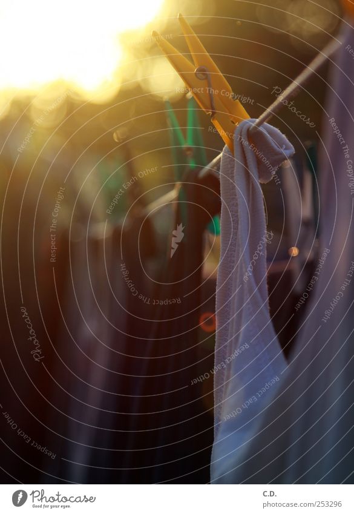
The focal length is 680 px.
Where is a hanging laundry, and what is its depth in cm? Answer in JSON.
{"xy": [245, 292], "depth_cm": 32.2}
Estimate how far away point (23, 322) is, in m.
0.411
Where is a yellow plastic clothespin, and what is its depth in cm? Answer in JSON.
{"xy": [206, 83], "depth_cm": 33.2}
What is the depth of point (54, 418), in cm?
40.6
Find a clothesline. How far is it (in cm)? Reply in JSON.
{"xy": [284, 95], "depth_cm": 30.9}
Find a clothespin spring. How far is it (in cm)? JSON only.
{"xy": [203, 77], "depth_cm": 33.2}
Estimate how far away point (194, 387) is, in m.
0.383
